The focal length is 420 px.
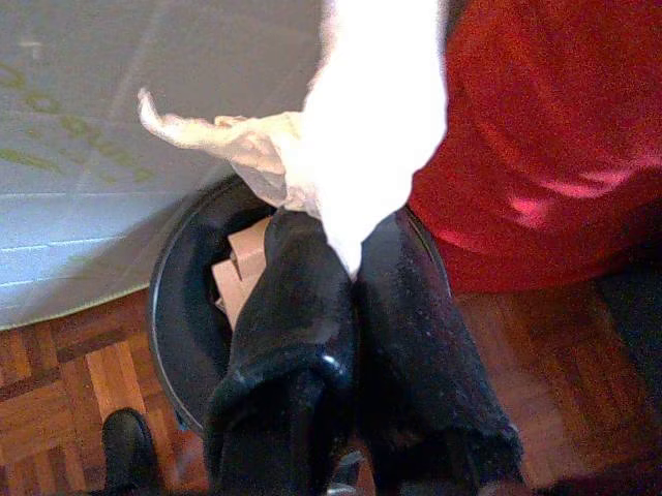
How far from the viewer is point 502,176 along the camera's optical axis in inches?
10.94

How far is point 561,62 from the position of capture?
0.619ft

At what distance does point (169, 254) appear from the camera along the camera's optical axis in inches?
16.43

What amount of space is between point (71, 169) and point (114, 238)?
6.50 inches

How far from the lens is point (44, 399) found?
0.703m

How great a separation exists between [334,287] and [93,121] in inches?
11.17

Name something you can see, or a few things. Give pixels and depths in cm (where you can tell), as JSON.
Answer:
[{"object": "black waste bin", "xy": [178, 301], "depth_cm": 45.9}, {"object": "crumpled white paper", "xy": [362, 123]}]

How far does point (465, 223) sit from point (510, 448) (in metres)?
0.330

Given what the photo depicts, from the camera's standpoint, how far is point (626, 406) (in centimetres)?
63.2

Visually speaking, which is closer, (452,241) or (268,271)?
(268,271)

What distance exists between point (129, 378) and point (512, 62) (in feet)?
2.337

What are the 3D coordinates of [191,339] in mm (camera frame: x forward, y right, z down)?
(477, -157, 111)

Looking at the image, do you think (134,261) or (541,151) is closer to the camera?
(541,151)

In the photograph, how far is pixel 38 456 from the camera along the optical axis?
2.261ft

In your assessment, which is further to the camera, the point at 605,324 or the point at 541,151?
the point at 605,324

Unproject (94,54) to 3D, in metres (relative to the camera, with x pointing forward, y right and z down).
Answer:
(0.228, -0.128, -0.103)

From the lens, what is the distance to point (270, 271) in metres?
0.064

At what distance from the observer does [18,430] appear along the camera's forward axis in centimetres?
70.1
